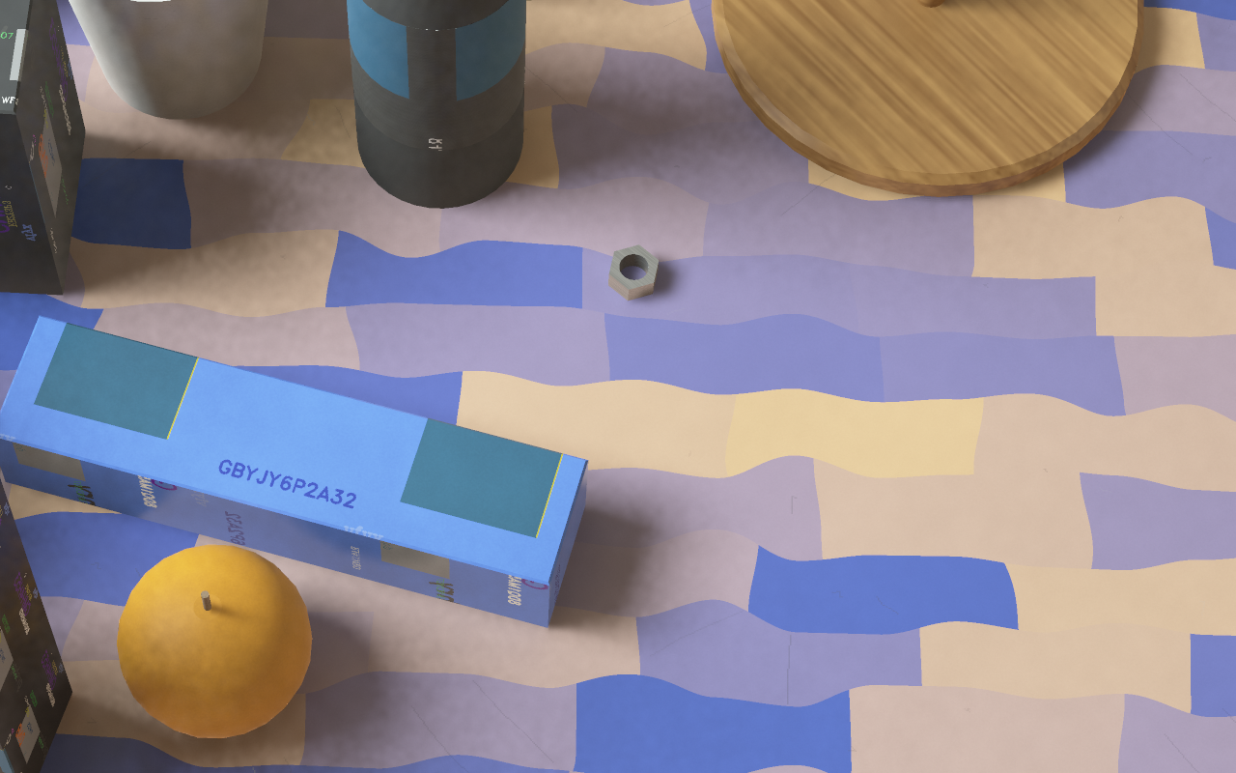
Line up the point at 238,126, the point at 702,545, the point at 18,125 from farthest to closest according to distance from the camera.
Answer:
the point at 238,126
the point at 702,545
the point at 18,125

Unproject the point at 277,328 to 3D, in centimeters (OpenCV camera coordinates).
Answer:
(-11.9, -2.0, 106.4)

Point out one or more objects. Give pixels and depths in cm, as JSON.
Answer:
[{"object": "nut", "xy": [636, 260], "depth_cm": 107.7}]

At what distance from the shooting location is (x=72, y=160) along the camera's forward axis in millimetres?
1071

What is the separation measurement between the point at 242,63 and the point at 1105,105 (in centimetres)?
31.0

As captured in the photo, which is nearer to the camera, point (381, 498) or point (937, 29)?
point (381, 498)

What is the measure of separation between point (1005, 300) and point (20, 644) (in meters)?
0.371

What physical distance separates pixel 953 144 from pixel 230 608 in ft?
1.043

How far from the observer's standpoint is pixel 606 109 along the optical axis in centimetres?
110.9

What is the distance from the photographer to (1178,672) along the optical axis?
101.9cm

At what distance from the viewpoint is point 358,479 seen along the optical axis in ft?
3.273

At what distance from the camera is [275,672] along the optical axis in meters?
0.960

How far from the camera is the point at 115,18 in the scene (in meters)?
1.028

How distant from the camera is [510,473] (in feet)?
3.283

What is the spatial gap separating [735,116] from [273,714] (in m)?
0.288

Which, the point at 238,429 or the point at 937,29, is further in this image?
the point at 937,29

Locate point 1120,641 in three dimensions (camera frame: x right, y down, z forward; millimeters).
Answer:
(168, 85, 1023)

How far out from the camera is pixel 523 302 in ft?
3.518
